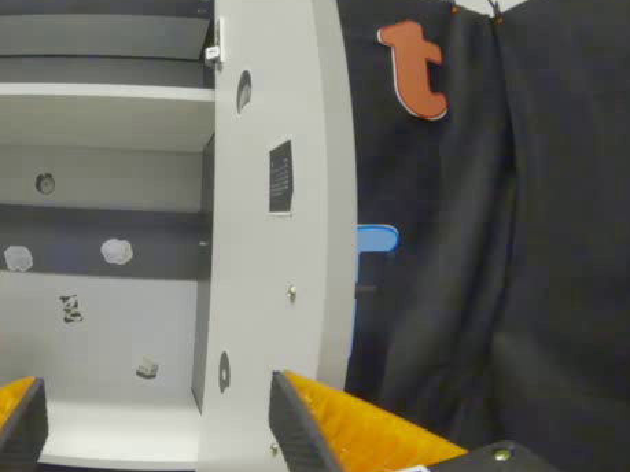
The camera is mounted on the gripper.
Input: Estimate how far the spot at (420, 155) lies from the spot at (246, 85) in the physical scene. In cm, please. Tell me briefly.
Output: Estimated: 71.5 centimetres.
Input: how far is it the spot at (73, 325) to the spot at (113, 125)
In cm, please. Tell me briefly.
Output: ~36.3 centimetres
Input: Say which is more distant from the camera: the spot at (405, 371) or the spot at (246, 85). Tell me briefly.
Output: The more distant is the spot at (405, 371).
